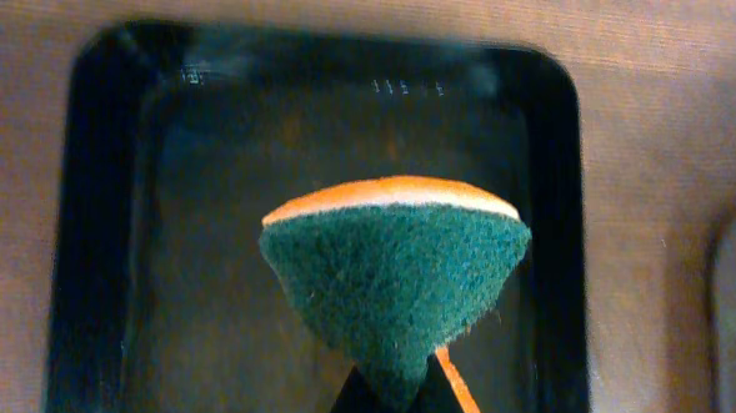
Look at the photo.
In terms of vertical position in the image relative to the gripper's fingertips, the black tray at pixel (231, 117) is further up.
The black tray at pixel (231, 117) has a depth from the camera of 7.0 inches.
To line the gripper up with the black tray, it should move 2.9 inches to the left and 1.4 inches up.
